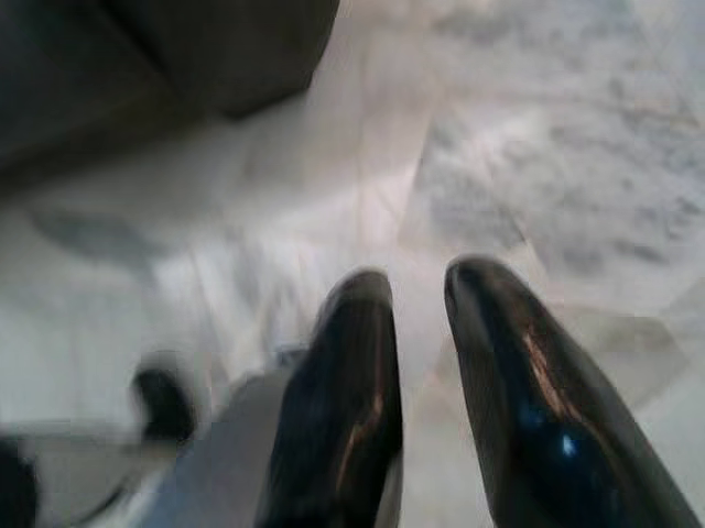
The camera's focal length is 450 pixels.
- Along the viewing direction, how far away is pixel (138, 381)?
- about 63.7 cm
- Give me the range from the camera to pixel (676, 124).
- about 67.8 cm
- Taking depth into account, what's the distance between pixel (239, 198) and pixel (534, 32)?
- about 52.7 cm
- Distance of pixel (455, 37) from the lens?
- about 67.3 cm
- What distance separates pixel (534, 32) from the camera?
- about 68.2 cm
- Need depth of pixel (586, 306) from the camera.
- about 66.2 cm
- Camera distance of pixel (239, 198)?
- about 66.2 cm
